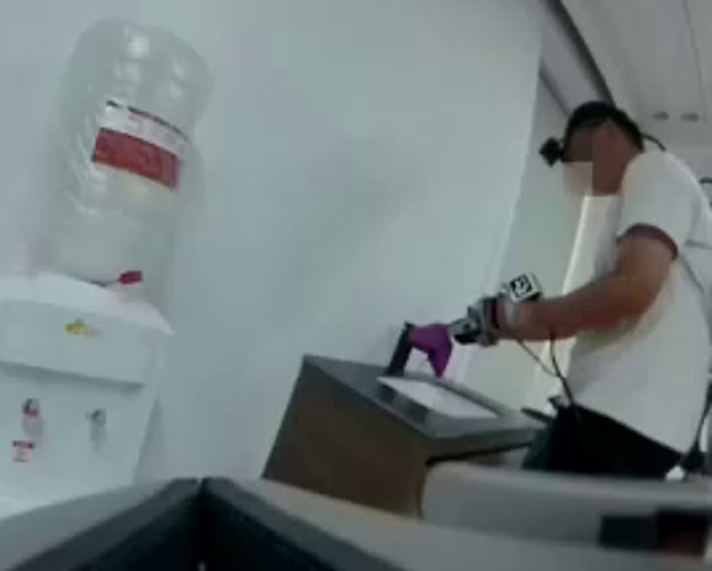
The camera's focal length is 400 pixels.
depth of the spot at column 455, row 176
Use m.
1.473m.
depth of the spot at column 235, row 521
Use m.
0.087m.
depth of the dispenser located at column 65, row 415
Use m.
0.498m.
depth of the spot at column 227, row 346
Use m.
0.965m.
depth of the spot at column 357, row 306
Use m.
1.266m.
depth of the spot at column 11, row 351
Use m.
0.409m.
